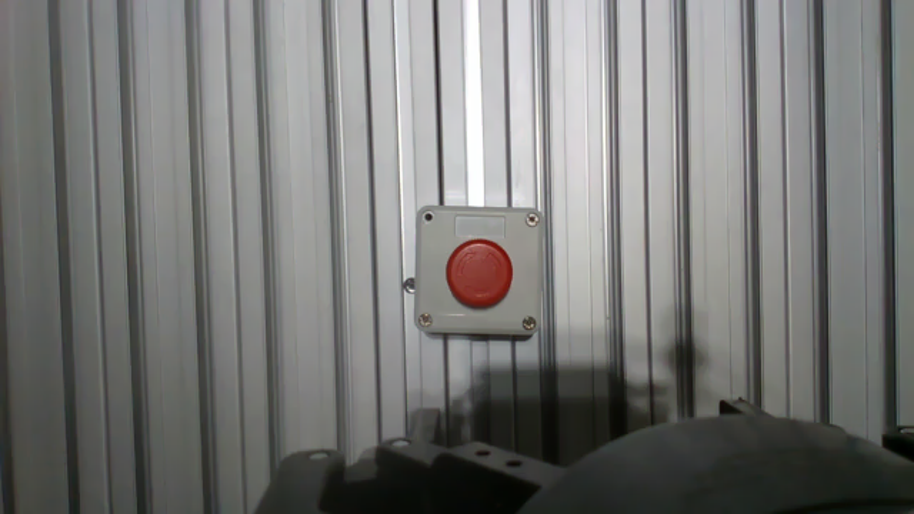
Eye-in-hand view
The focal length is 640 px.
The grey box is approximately 3 in in width.
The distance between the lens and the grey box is 14 in.
